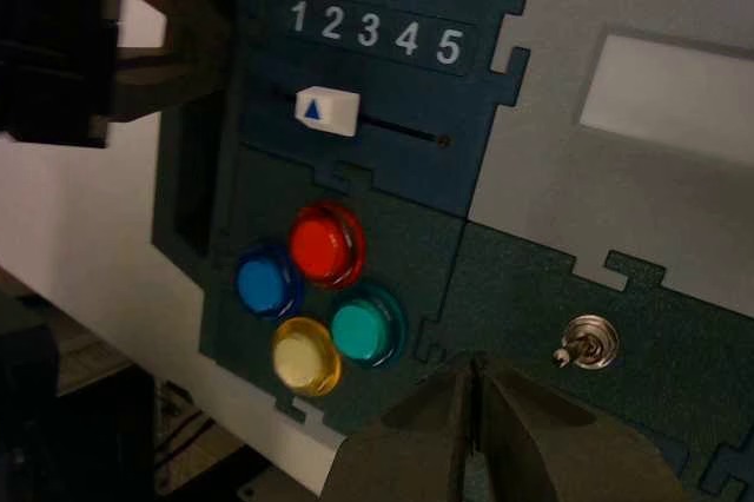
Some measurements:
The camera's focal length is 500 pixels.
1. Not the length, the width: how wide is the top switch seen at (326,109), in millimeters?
14 millimeters
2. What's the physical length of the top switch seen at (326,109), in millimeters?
20 millimeters
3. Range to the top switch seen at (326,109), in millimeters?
162 millimeters
